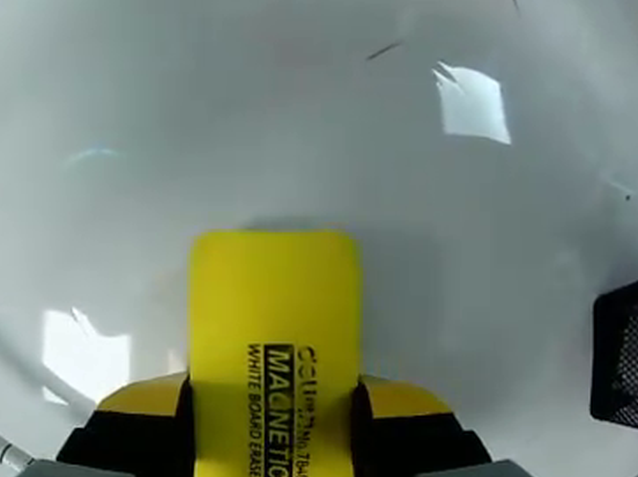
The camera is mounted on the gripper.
**Question:** In this picture, how far from the camera is the point at <147, 368> in mm? A rough figure will do. Return JSON.
**Answer:** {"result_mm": 117}

**Question:** Which is closer to the camera if you compare the point at <367, 470> and the point at <552, 150>? Return JSON.
**Answer:** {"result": "point at <367, 470>"}

**Question:** What's the 3D distance the point at <147, 368> to the point at <557, 256> in mm? A rough figure will do. Return JSON.
**Answer:** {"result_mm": 187}

